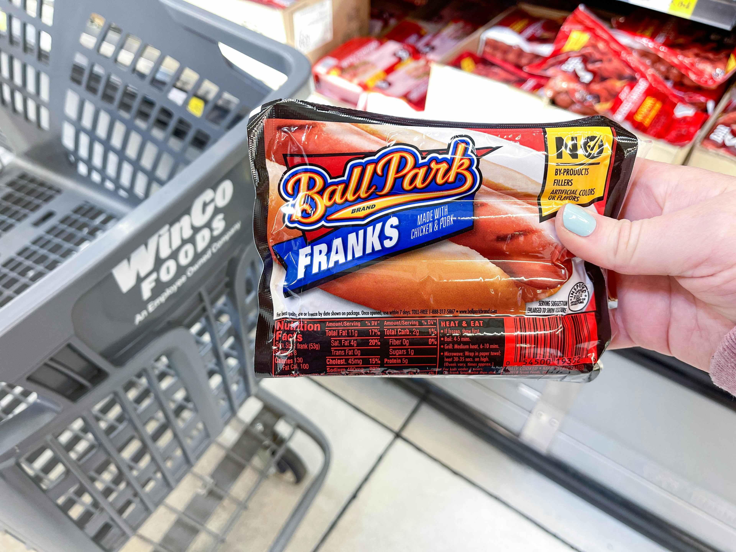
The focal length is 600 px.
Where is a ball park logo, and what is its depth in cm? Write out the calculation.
Position in the image: (378, 184)
Edge pixels: (282, 207), (494, 149)
Size in pixels = sqrt((494 - 282)^2 + (207 - 149)^2) = 220 px
Actual size: about 11.4 cm
Distance from the camera = focal length * actual size / size in pixels = 600 * 11.4 / 220 = 31.1 cm
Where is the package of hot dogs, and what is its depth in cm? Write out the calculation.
Position in the image: (428, 243)
Edge pixels: (255, 235), (617, 214)
Size in pixels = sqrt((617 - 255)^2 + (235 - 214)^2) = 363 px
Actual size: about 19.2 cm
Distance from the camera = focal length * actual size / size in pixels = 600 * 19.2 / 363 = 31.7 cm
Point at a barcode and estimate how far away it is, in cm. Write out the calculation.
Position in the image: (553, 338)
Edge pixels: (516, 341), (593, 335)
Size in pixels = sqrt((593 - 516)^2 + (341 - 335)^2) = 77 px
Actual size: about 4.1 cm
Distance from the camera = focal length * actual size / size in pixels = 600 * 4.1 / 77 = 31.9 cm
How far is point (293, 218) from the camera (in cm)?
31.6
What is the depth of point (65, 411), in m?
0.302
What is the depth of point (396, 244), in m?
0.317
